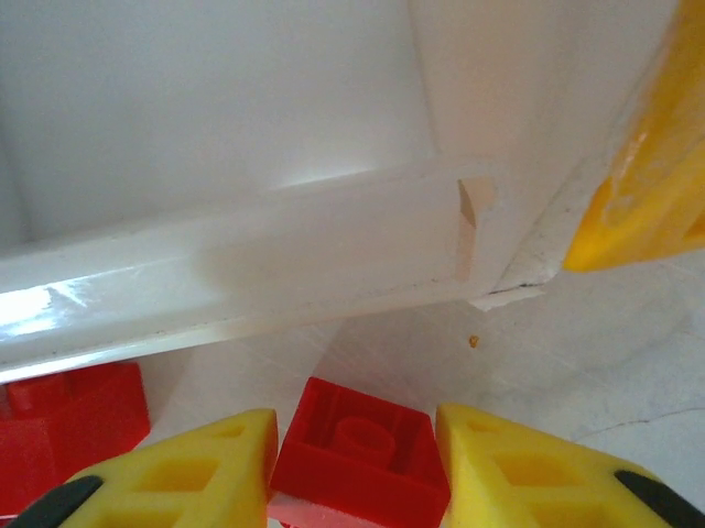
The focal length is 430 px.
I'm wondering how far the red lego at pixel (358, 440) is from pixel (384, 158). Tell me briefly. Approximately 6.1 cm.
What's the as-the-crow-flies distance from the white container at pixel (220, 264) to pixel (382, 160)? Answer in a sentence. It comes to 5.0 cm.
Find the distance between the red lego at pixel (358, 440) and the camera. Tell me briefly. Estimated at 8.3 cm.
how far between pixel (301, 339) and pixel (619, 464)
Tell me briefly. Around 6.9 cm, point to point.
